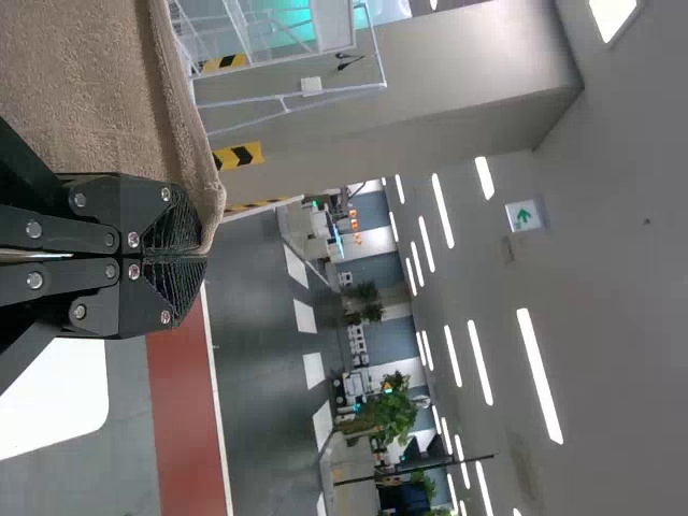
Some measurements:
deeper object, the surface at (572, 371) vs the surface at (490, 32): The surface at (572, 371)
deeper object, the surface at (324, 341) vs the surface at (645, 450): The surface at (324, 341)
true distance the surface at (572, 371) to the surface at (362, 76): 2.72 m
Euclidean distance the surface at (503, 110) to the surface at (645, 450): 2.24 m
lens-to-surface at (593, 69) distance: 2.29 m
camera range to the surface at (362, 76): 2.53 m
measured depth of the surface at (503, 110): 2.53 m
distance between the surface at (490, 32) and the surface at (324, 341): 7.78 m
